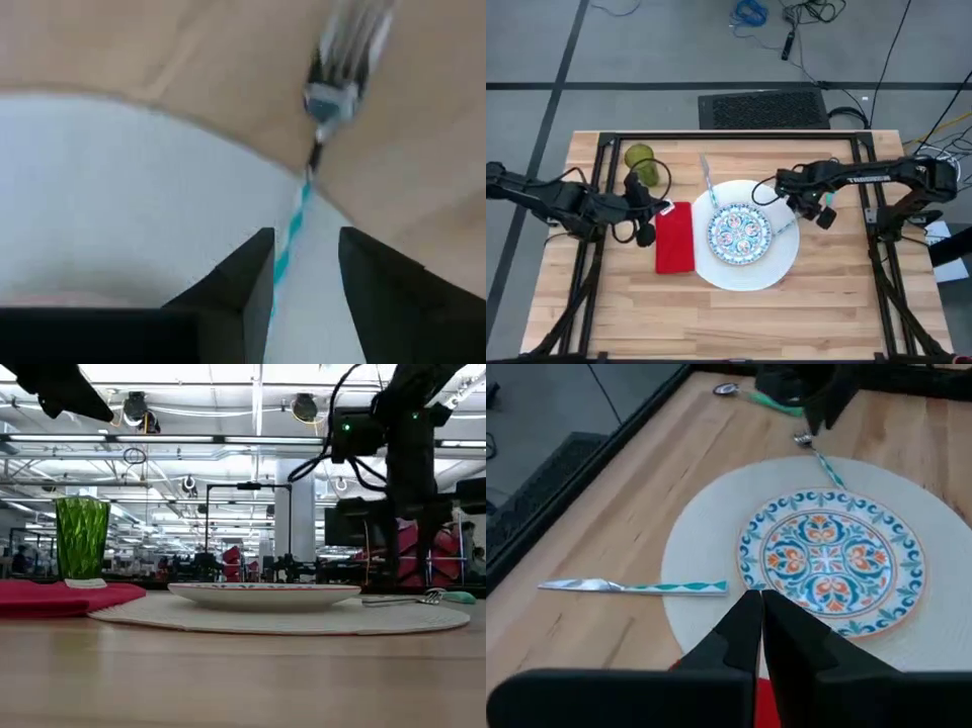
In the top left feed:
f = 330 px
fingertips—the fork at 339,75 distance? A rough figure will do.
About 7 centimetres.
